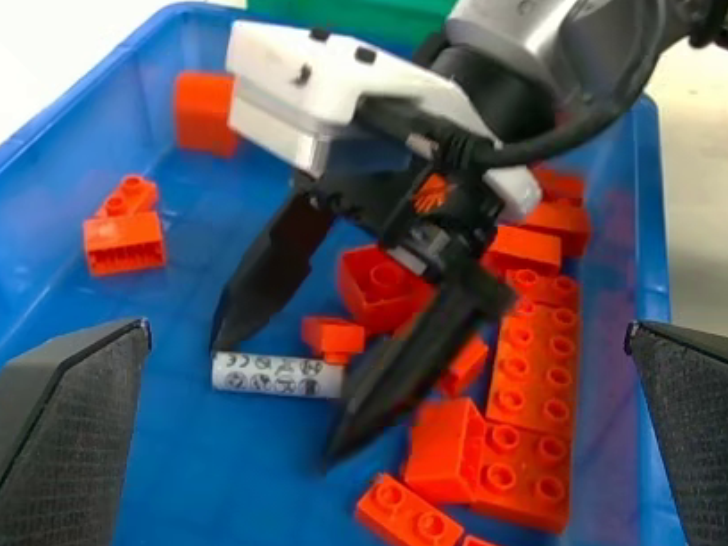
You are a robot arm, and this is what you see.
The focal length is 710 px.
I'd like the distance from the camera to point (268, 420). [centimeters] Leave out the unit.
24.4
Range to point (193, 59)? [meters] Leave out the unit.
0.360
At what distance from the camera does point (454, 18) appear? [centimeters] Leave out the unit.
22.2
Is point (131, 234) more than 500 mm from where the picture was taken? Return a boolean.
false
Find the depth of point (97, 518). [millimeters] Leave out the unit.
79
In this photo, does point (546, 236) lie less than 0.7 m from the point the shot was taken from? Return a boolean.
true
